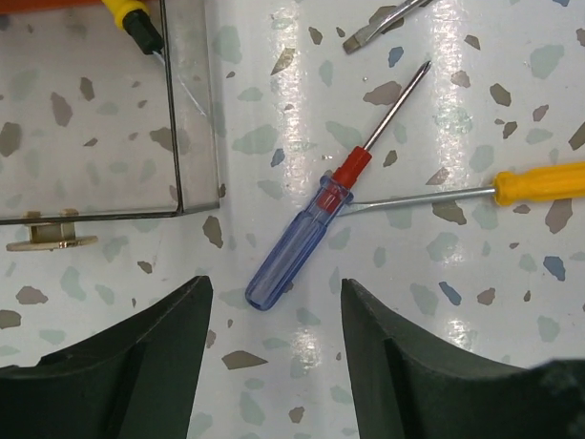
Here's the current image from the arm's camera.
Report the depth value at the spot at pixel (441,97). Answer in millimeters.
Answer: The depth is 202 mm.
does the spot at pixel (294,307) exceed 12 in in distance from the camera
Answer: nope
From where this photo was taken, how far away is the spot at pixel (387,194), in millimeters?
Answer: Estimated at 208 mm.
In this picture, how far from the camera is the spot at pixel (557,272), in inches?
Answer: Around 7.9 in.
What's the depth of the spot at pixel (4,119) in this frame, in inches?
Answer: 8.9 in.
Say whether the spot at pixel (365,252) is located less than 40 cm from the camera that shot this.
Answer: yep
